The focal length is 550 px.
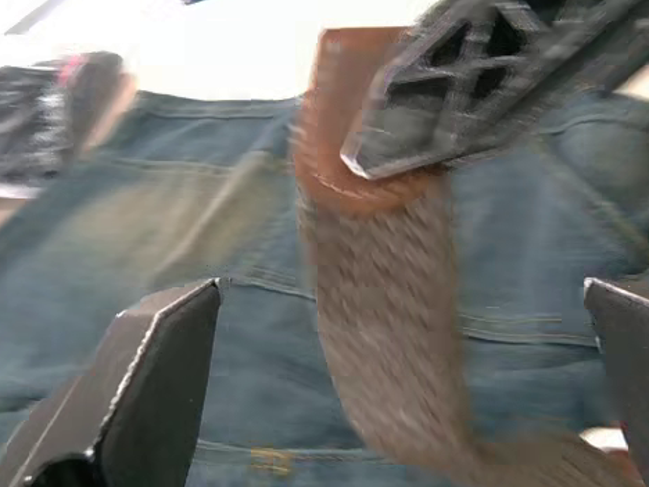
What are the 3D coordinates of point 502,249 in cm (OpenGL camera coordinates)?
(8.5, -0.3, -25.7)

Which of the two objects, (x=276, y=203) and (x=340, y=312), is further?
(x=276, y=203)

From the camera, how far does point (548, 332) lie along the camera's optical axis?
215 mm

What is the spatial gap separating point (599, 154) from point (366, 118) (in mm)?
211

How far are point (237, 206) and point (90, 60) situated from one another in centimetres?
27.8

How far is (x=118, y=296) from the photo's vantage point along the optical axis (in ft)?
1.092

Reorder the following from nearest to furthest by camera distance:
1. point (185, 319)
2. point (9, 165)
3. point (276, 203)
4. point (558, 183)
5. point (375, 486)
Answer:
point (185, 319), point (375, 486), point (558, 183), point (276, 203), point (9, 165)

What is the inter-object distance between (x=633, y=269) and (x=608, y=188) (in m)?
0.055

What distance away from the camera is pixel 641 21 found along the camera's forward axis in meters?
0.097

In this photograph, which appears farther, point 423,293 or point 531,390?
point 531,390

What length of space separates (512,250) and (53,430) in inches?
8.87

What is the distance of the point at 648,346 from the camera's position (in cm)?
8.0

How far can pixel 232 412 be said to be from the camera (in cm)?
24.7

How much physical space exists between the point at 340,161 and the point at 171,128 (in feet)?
1.186

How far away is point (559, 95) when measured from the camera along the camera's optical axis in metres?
0.100

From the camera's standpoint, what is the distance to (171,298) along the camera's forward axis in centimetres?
8.8

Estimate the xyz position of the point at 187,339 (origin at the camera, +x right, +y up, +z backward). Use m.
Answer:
(-0.021, -0.015, -0.085)

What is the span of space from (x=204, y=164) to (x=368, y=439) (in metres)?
0.307

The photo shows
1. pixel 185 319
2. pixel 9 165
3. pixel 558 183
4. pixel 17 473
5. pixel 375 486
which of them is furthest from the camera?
pixel 9 165

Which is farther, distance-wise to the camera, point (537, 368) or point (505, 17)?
point (537, 368)

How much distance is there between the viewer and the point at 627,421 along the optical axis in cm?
8.8

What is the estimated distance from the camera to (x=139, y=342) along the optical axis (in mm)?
74

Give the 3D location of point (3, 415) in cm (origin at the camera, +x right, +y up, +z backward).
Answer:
(-16.5, -8.9, -29.0)
